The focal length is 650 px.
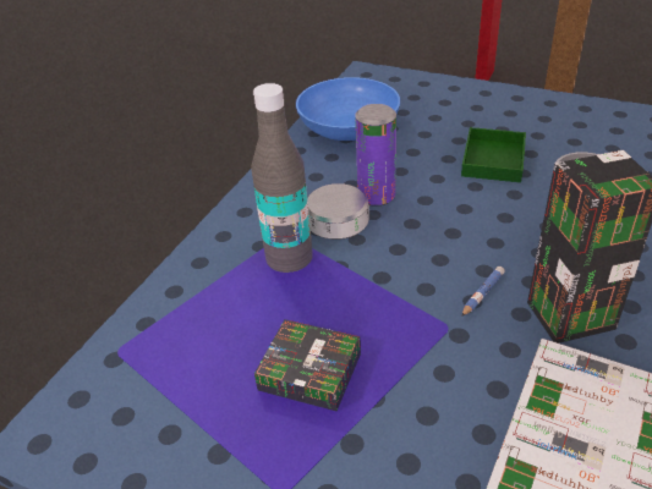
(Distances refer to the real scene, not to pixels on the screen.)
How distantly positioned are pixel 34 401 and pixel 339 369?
0.317 meters

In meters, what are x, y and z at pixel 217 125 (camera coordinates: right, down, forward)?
(-0.464, -0.509, 2.804)

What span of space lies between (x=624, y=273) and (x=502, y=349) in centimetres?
14.8

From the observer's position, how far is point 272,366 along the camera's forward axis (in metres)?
0.660

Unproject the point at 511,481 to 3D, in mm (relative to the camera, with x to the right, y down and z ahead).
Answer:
(159, 202, 552)

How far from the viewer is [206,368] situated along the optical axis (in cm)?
70.0

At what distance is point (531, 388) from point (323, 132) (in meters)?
0.529

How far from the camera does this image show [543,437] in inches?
22.92

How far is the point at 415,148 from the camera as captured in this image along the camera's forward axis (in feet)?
3.322

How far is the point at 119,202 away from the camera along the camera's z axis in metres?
2.409

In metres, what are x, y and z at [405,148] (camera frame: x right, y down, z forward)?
(0.124, -0.150, 1.014)

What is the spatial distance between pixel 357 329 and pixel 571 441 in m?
0.253

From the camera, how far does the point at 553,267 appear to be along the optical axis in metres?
0.665

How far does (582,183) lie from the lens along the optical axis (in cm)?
59.2

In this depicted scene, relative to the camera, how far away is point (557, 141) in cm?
100.6

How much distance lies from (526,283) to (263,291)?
315mm

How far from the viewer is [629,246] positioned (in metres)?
0.623
